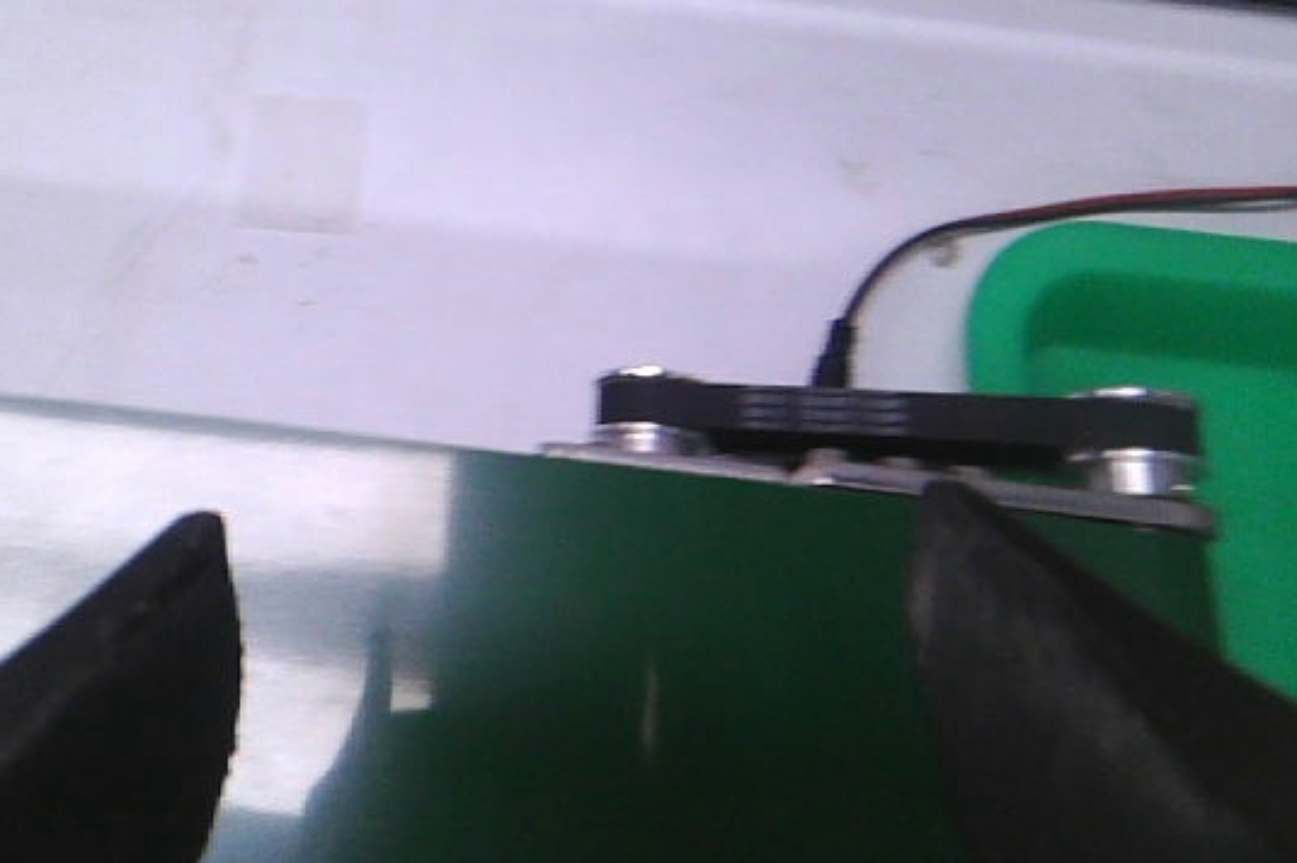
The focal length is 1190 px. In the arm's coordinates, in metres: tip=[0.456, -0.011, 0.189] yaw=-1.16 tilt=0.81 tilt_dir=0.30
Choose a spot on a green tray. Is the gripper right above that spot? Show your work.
Green tray: at (1230, 321)
Spot straight below the gripper: (530, 697)
Offset right in the image ≈ 0.177 m
Offset up in the image ≈ 0.092 m
Image right, in the arm's axes = (cos(yaw), sin(yaw)) = (cos(-1.16), sin(-1.16)) = (0.399, -0.917)
Image up, in the arm's axes = (-sin(yaw), cos(yaw)) = (0.917, 0.399)
Move = offset right · image right + offset up · image up = 0.177 · (0.399, -0.917) + 0.092 · (0.917, 0.399) = (0.155, -0.126) m
New position = tip + move = (0.456, -0.011) + (0.155, -0.126) = (0.611, -0.137) m
Distance to move = √(0.155² + (-0.126)²) = 0.200 m
Lined up (within 0.02 m)? 0.200 ≥ 0.02, so no
